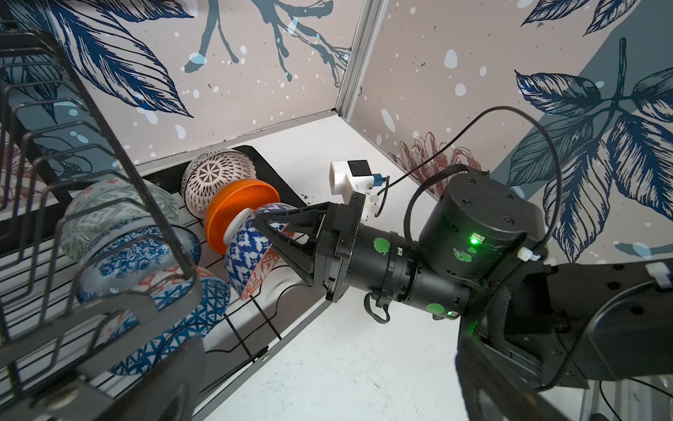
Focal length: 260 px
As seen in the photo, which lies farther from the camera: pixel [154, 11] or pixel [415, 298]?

Pixel [154, 11] lies farther out.

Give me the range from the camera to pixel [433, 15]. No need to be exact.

That's 53 cm.

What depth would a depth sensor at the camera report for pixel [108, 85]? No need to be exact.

The camera is 37 cm from pixel [108, 85].

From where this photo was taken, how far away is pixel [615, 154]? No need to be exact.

It's 43 cm away.

